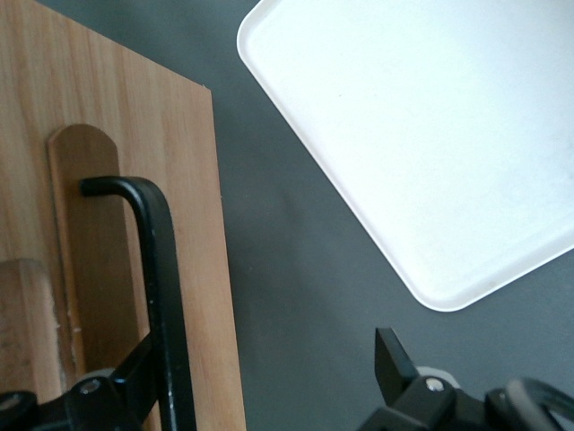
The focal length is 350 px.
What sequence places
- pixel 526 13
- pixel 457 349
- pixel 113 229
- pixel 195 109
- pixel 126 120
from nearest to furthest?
1. pixel 113 229
2. pixel 126 120
3. pixel 195 109
4. pixel 526 13
5. pixel 457 349

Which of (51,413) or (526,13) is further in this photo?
(526,13)

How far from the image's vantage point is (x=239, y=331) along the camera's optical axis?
438 mm

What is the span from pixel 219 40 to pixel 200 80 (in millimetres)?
51

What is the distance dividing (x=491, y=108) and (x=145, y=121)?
0.302 metres

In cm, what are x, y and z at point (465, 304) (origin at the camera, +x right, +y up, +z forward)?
(17.1, -8.8, 33.9)

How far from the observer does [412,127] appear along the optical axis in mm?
344

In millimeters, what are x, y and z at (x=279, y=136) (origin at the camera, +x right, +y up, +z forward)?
(-14, 90, 393)

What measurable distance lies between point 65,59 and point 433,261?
0.335 meters

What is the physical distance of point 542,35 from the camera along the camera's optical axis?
30.1 cm

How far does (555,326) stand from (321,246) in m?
0.235

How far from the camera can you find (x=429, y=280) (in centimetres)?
35.3

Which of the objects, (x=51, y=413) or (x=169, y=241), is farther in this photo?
(x=169, y=241)

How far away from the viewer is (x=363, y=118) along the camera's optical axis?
35.8 cm

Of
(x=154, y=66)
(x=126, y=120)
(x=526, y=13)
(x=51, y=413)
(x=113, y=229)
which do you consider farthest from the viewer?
(x=526, y=13)

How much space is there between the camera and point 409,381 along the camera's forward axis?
0.340 feet

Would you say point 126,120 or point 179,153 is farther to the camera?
point 179,153

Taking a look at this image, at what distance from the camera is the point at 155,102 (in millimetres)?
191

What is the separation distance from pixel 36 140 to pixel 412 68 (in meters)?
0.323

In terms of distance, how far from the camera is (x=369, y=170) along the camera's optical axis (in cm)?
36.1

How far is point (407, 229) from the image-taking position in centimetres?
35.5

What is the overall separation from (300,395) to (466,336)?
205mm

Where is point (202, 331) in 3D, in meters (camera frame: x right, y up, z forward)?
(-0.051, -0.067, 0.198)
